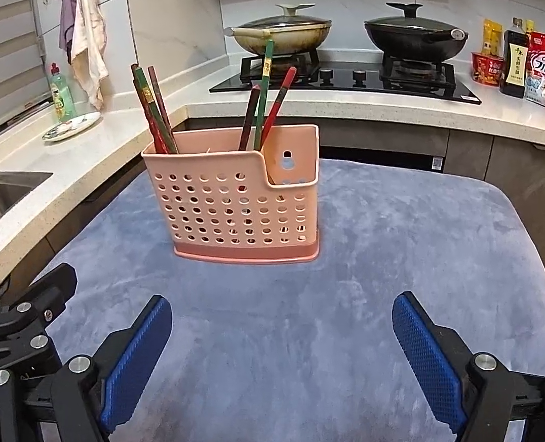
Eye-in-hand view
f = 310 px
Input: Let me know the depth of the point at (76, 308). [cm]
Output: roughly 32.6 centimetres
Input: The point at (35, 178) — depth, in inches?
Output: roughly 20.8 inches
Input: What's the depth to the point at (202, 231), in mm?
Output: roughly 359 millimetres
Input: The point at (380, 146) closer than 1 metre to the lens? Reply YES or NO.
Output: YES
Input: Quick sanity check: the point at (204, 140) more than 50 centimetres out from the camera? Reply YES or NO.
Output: NO
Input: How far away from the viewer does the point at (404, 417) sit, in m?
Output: roughly 0.207 metres
